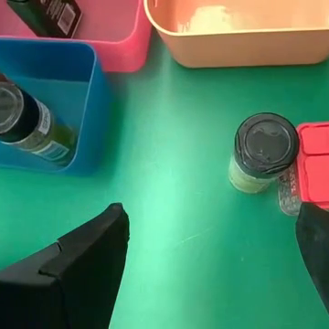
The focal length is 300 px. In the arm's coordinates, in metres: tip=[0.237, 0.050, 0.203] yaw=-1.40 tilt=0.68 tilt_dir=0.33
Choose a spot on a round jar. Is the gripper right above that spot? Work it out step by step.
Round jar: pixel (263, 151)
Where the gripper would land: (221, 249)
Gap right in the image ≈ 0.034 m
Gap up in the image ≈ 0.059 m
Image right, in the arm's axes = (cos(yaw), sin(yaw)) = (cos(-1.40), sin(-1.40)) = (0.170, -0.985)
Image up, in the arm's axes = (-sin(yaw), cos(yaw)) = (0.985, 0.170)
Move = gap right · image right + gap up · image up = 0.034 · (0.170, -0.985) + 0.059 · (0.985, 0.170) = (0.064, -0.023) m
Goal = tip + move = (0.237, 0.050) + (0.064, -0.023) = (0.301, 0.027) m
Length of the move = √(0.064² + (-0.023)²) = 0.068 m
Lined up (within 0.02 m)? 0.068 ≥ 0.02, so no
